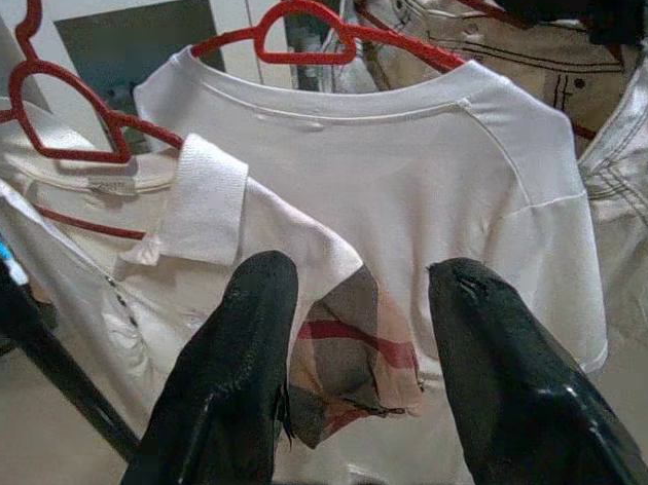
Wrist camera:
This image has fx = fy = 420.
What's the range from the camera to pixel (65, 161), in inches? Answer: 11.1 in.
How far from the camera would you say pixel (414, 197) is, in inches? Answer: 11.7 in.
Roughly how far is pixel (65, 161) from pixel (357, 180) in the actual scene, in inches? Answer: 7.9 in.
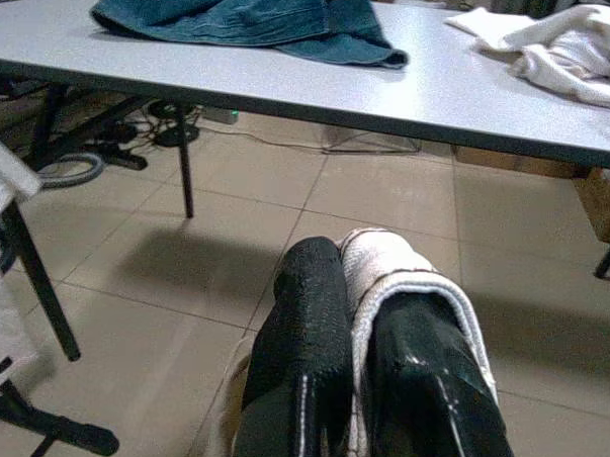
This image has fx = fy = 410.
What's the range from the camera to pixel (557, 59), in inches? Answer: 19.0 in.
How far from the camera would you say pixel (41, 139) is, in inches? Answer: 28.2 in.
Roughly how far is pixel (460, 109) from pixel (241, 64) in the actual scene, in inches? Answer: 10.2 in.
